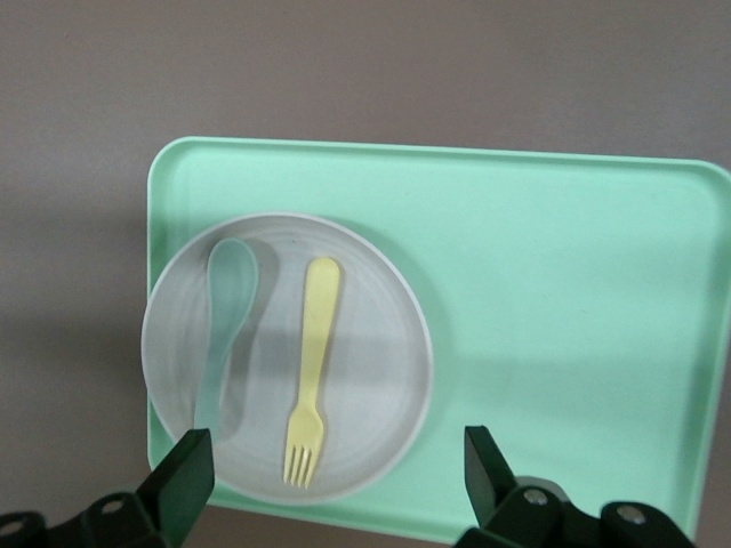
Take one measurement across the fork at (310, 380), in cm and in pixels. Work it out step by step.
True size: about 16.4 cm
Edge pixels: (299, 486), (325, 257)
Size in the image = sqrt((325 - 299)^2 + (486 - 257)^2) = 230 px
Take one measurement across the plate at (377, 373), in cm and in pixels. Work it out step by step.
True size: about 20.0 cm
Edge pixels: (180, 251), (397, 462)
Size in the image = sqrt((397 - 180)^2 + (462 - 251)^2) = 303 px
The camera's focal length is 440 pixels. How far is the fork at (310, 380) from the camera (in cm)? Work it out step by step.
Depth = focal length * true size / size in the image = 440 * 16.4 / 230 = 31.4 cm
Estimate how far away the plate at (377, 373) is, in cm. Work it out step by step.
Depth = focal length * true size / size in the image = 440 * 20.0 / 303 = 29.0 cm
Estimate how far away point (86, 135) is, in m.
0.321
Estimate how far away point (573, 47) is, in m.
0.267
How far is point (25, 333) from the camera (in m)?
0.347
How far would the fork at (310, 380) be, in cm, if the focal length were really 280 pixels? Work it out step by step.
Depth = focal length * true size / size in the image = 280 * 16.4 / 230 = 20.0 cm
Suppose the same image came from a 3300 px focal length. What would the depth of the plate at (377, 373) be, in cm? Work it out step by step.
Depth = focal length * true size / size in the image = 3300 * 20.0 / 303 = 217.8 cm
